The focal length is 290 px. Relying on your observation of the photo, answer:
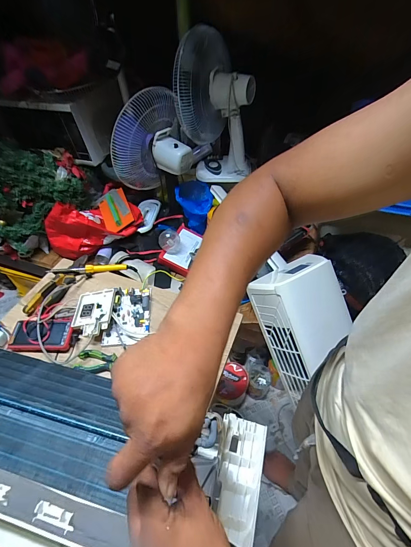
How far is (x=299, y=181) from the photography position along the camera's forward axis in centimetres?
31.3

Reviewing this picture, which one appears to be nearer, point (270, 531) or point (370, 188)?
point (370, 188)

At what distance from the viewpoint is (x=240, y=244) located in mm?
313

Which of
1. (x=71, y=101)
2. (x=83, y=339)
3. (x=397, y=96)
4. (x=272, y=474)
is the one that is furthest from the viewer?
(x=71, y=101)

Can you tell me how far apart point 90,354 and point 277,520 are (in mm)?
947

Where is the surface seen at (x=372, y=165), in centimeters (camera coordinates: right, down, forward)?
(15.3, -9.9, 26.4)

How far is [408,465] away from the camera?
10.98 inches

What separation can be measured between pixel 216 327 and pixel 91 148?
1490mm

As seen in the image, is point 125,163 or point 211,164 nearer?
point 125,163

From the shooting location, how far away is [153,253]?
1382 millimetres

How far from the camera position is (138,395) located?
241 mm

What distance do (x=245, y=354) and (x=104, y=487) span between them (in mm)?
998

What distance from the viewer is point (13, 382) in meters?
0.523

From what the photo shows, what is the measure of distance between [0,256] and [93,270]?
3.079ft

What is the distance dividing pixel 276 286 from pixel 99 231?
80.8 cm

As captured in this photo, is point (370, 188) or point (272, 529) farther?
point (272, 529)

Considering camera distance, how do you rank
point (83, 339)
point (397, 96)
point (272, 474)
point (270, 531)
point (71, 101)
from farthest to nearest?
point (71, 101)
point (272, 474)
point (270, 531)
point (83, 339)
point (397, 96)

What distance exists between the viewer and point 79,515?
386 mm

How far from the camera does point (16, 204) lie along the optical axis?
1262 millimetres

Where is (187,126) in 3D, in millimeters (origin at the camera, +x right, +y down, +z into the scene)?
(-78, -625, 1223)

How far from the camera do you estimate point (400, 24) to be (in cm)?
84.7

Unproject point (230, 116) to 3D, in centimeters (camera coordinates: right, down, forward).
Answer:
(10.6, -66.8, 122.7)

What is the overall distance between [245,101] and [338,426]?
3.902 ft
